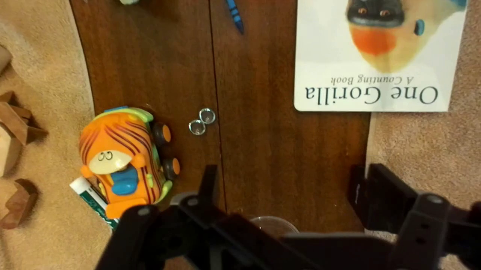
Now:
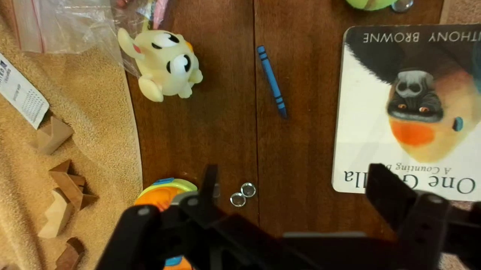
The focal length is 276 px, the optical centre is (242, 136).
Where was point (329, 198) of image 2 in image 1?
[292, 121]
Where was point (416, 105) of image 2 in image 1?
[377, 8]
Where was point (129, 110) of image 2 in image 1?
[73, 31]
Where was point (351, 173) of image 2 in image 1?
[312, 89]
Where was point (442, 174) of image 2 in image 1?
[405, 84]
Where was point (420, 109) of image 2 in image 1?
[380, 13]
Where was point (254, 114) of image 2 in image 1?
[209, 30]
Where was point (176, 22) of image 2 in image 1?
out of view
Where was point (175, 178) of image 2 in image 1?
[129, 106]
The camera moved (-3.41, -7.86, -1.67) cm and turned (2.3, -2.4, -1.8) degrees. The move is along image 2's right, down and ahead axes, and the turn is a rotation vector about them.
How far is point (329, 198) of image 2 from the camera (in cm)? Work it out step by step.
In image 1: (292, 121)
Lens distortion: small
Corrected for the turn = (292, 121) rotated by (-2.3, 2.4, 1.8) degrees = (304, 134)
Parallax in y = 134 − 198 = -64 px
Pixels from centre = 134 − 136 = -2 px
Depth = (focal length × move down − pixels from centre × move ahead) ÷ parallax = (276 × (-7.86) − (-2) × (-1.67)) ÷ (-64) = (-2169.36 − 3.34) ÷ (-64) = -2172.7 ÷ (-64) = 33.9 cm
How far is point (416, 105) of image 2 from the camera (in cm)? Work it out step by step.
In image 1: (377, 8)
Lens distortion: small
Corrected for the turn = (377, 8) rotated by (-2.3, 2.4, 1.8) degrees = (393, 23)
Parallax in y = 23 − 105 = -82 px
Pixels from centre = 23 − 136 = -113 px
Depth = (focal length × move down − pixels from centre × move ahead) ÷ parallax = (276 × (-7.86) − (-113) × (-1.67)) ÷ (-82) = (-2169.36 − 188.71) ÷ (-82) = -2358.07 ÷ (-82) = 28.8 cm
